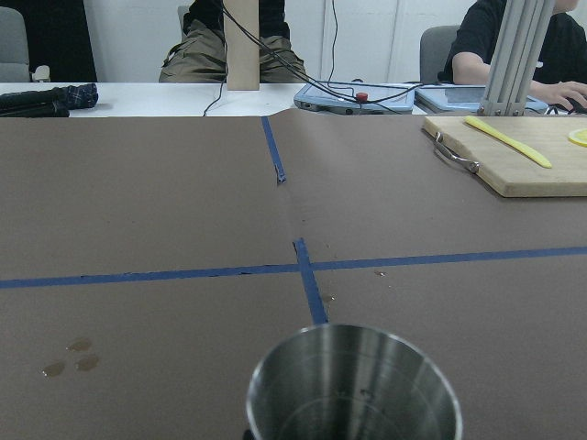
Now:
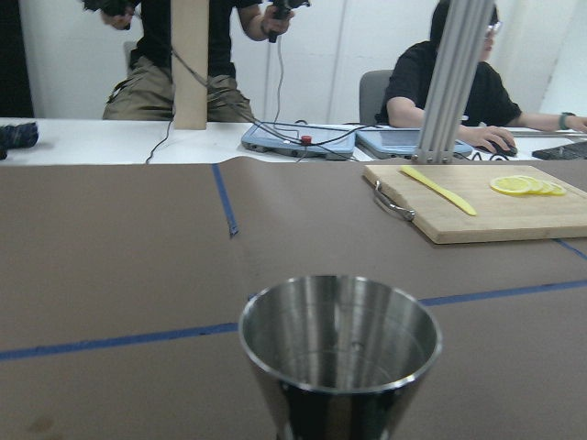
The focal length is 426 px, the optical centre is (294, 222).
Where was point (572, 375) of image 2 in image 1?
out of view
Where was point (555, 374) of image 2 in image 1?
out of view
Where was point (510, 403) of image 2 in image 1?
out of view
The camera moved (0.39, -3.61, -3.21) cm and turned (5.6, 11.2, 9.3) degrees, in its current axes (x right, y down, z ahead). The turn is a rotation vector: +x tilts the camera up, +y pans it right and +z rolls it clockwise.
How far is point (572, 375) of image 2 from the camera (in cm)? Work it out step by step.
Match in image 1: out of view, so can't triangulate
Depth ≈ 32.6 cm
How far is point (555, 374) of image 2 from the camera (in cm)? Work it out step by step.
Match in image 1: out of view, so can't triangulate
Depth ≈ 32.8 cm
